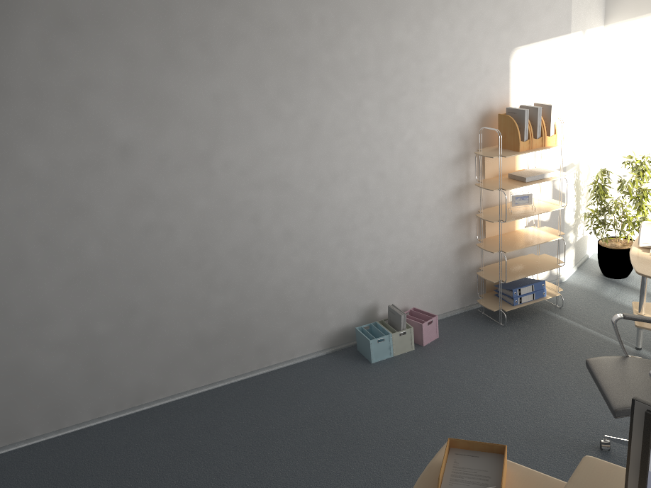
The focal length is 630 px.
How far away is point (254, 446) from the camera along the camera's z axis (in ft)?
12.8

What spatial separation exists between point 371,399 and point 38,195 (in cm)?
248

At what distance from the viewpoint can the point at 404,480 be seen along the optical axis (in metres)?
3.49

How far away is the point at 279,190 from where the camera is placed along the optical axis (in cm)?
437

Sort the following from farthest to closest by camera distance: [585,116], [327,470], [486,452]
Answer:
[585,116] → [327,470] → [486,452]

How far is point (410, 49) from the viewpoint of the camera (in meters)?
4.47

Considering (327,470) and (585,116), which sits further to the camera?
(585,116)

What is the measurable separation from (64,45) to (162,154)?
82 cm

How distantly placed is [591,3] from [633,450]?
4.41m

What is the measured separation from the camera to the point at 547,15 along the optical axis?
485 centimetres

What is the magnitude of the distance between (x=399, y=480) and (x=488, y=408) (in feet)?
2.87

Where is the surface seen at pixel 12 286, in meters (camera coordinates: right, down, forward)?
(-1.92, 0.26, 3.86)

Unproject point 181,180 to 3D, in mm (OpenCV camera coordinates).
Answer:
(-931, -414, 4086)

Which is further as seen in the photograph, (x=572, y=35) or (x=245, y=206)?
(x=572, y=35)

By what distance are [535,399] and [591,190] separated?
2.69 meters

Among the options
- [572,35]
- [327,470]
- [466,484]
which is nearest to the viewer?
[466,484]

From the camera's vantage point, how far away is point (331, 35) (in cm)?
421

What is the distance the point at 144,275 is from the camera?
13.7ft

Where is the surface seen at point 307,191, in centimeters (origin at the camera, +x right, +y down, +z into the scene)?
(-13, -37, 446)

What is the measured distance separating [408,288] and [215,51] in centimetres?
234

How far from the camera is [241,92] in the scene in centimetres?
408

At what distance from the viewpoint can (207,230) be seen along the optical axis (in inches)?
167

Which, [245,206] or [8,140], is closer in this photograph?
[8,140]
